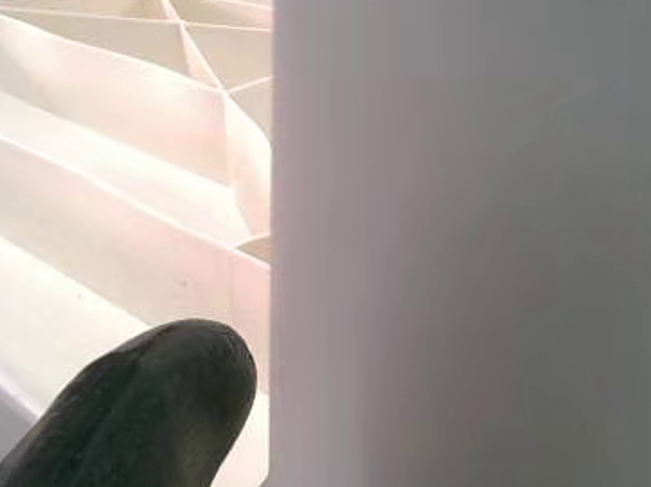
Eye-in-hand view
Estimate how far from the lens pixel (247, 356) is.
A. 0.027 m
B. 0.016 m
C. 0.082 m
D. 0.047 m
C
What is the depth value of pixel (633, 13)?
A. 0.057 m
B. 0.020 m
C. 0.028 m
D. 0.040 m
A
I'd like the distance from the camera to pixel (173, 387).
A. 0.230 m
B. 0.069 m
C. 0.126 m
B
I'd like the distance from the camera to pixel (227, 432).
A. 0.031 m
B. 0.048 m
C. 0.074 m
C
